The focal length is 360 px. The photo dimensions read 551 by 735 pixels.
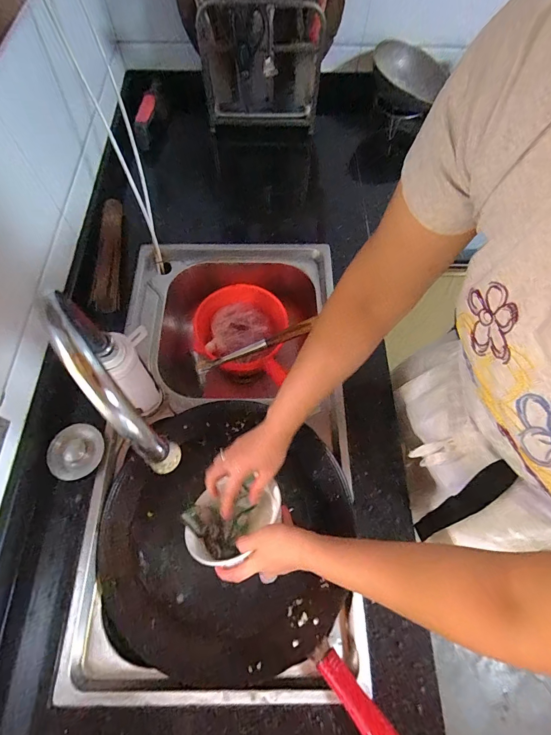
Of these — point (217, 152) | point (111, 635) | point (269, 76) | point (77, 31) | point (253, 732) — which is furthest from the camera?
point (217, 152)

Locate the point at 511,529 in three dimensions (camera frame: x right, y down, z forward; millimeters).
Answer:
(295, 202, 452)

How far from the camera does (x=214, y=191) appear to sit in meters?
1.004

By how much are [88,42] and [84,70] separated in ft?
0.188

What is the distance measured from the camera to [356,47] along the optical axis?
0.836 meters

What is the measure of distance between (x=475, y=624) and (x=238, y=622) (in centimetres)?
33.1

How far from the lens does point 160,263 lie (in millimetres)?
739

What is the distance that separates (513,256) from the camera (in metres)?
0.249

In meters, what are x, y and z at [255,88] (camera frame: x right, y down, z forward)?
(-0.044, -0.620, 0.794)

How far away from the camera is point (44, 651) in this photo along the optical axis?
0.464 m

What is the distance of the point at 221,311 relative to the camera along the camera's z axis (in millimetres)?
798

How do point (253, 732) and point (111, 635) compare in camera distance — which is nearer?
point (253, 732)

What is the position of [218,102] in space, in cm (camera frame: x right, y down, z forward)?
(-13.9, -64.4, 86.8)

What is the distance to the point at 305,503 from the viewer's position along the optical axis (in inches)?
22.78

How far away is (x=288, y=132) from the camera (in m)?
0.906

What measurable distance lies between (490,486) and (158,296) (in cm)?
63.1

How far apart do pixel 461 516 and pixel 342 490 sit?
16.3 centimetres

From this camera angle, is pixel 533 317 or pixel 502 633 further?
pixel 502 633

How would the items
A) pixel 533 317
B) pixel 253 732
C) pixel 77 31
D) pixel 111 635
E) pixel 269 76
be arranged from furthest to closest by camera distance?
1. pixel 269 76
2. pixel 77 31
3. pixel 111 635
4. pixel 253 732
5. pixel 533 317

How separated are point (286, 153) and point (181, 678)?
1096 millimetres

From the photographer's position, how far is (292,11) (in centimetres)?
69.4

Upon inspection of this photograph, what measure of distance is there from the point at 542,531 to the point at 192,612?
0.471 m
